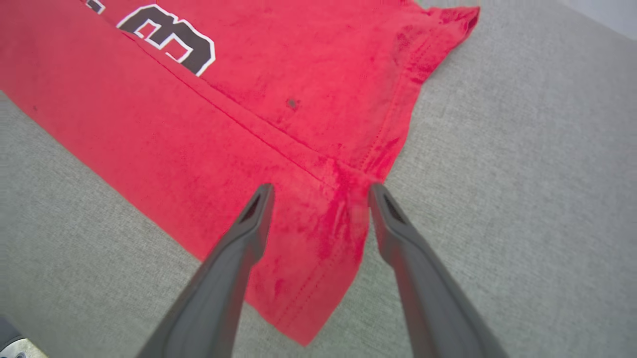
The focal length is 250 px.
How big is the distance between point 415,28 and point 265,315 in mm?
204

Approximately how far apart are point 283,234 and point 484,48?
0.212 metres

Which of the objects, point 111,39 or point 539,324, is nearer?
point 539,324

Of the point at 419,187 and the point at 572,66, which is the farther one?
the point at 572,66

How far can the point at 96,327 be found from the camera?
132 millimetres

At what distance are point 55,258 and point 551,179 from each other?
0.319 metres

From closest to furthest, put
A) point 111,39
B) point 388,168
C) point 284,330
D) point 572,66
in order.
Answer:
point 284,330
point 388,168
point 111,39
point 572,66

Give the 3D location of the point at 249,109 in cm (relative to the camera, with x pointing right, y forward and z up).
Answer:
(-4.4, 15.8, 4.3)

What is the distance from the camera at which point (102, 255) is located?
0.139m

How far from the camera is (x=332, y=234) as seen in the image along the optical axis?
136 millimetres

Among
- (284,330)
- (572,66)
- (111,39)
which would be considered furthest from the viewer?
(572,66)

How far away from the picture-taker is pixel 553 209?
0.154 meters

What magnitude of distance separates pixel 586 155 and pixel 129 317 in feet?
1.044

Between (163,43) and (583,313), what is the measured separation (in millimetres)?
325

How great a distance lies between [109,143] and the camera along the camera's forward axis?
0.507ft

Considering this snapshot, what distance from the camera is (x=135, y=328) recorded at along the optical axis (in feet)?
0.431

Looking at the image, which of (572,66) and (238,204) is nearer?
(238,204)

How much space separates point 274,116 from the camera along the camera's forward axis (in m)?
0.157

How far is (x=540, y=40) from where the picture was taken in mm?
206

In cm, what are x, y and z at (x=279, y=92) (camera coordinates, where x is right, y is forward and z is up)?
(-2.5, 16.2, 5.5)

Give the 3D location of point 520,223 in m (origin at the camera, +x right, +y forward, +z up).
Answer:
(0.128, 0.150, -0.030)

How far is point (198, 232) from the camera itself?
14.2 centimetres

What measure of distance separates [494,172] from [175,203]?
0.203m
